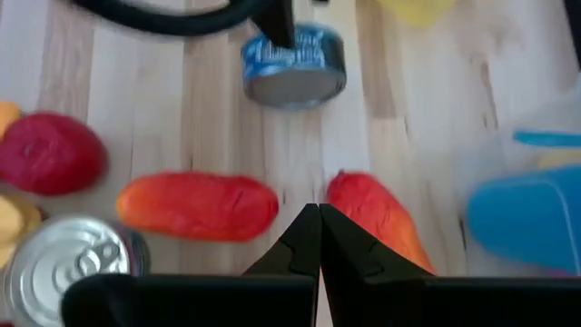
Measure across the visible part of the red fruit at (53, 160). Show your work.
Actual size ≈ 6.2 cm
Edges: (53, 113), (53, 194)
Apparent size = 194 − 113 = 81 px
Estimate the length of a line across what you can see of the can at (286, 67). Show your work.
Actual size ≈ 7.4 cm
Edges: (244, 71), (344, 62)
Apparent size = √((344 − 244)² + (71 − 62)²) = 100 px
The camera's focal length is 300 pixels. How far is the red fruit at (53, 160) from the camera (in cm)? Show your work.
Distance = focal length × actual size ÷ apparent size = 300 × 6.2 ÷ 81 = 23.0 cm
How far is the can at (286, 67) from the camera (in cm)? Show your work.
Distance = focal length × actual size ÷ apparent size = 300 × 7.4 ÷ 100 = 22.2 cm
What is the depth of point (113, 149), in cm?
26.9
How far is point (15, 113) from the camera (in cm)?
24.2
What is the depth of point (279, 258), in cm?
6.5
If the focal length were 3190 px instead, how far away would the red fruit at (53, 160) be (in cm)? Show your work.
Distance = focal length × actual size ÷ apparent size = 3190 × 6.2 ÷ 81 = 244.2 cm
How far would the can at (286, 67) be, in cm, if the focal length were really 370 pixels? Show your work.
Distance = focal length × actual size ÷ apparent size = 370 × 7.4 ÷ 100 = 27.4 cm
